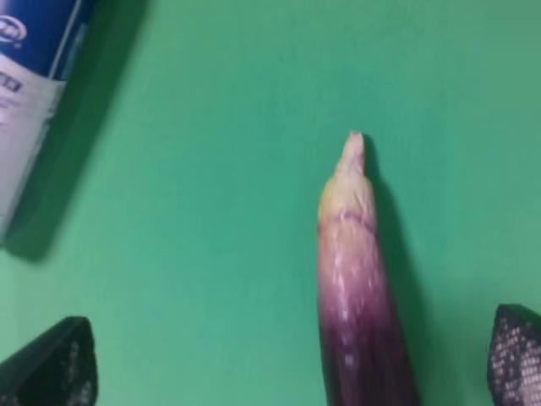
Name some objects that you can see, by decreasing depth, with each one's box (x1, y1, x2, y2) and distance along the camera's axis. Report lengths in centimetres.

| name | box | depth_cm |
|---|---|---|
| blue and white can | [0, 0, 96, 242] | 21.7 |
| purple eggplant | [318, 133, 419, 406] | 20.9 |

